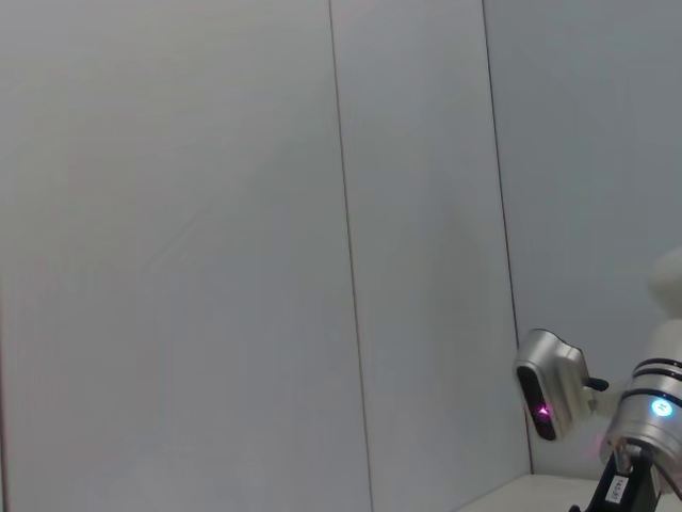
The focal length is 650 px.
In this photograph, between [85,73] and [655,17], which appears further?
[655,17]

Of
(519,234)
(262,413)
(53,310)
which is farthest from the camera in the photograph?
(519,234)

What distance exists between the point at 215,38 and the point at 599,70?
1.881ft

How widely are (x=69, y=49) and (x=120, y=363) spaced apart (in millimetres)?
253

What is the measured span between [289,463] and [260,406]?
0.068m

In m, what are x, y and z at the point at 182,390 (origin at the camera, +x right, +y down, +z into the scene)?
(-0.131, 0.114, 0.563)

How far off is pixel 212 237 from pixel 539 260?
567 millimetres

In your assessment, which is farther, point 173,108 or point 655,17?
point 655,17

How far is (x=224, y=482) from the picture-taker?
586mm

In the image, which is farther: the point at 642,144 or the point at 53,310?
the point at 642,144

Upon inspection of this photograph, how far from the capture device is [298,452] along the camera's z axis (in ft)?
2.141

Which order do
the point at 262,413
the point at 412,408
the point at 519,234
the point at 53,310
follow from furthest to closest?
the point at 519,234 > the point at 412,408 > the point at 262,413 > the point at 53,310

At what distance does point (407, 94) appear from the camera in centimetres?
84.3

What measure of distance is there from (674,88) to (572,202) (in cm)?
19.5

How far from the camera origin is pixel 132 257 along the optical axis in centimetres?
54.0

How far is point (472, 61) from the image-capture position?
0.972 m

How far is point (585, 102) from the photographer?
36.83 inches

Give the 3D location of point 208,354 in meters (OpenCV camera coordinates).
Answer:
(-0.113, 0.086, 0.585)

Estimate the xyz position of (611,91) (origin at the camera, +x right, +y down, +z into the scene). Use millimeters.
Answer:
(386, -234, 914)

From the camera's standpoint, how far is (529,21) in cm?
98.2

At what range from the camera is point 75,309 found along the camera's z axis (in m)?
0.502

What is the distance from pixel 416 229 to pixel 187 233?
1.130ft

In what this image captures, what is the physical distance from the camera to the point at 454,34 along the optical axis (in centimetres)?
94.1
